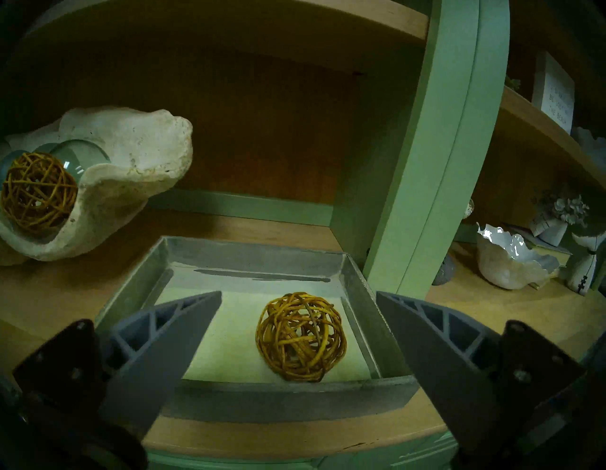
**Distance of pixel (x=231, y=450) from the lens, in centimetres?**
14.0cm

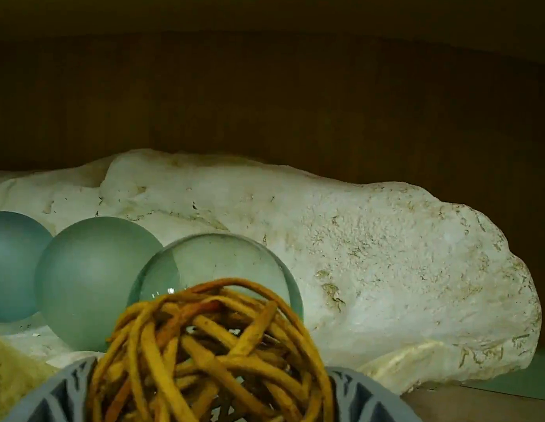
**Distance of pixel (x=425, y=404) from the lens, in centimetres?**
36.0cm

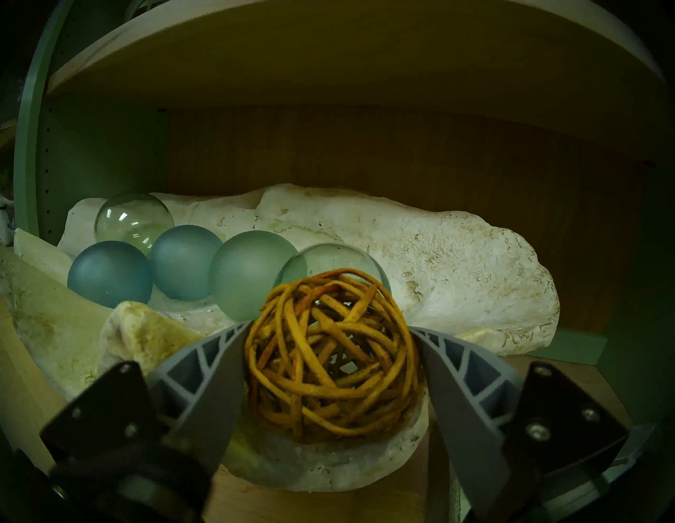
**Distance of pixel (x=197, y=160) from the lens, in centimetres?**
47.7cm

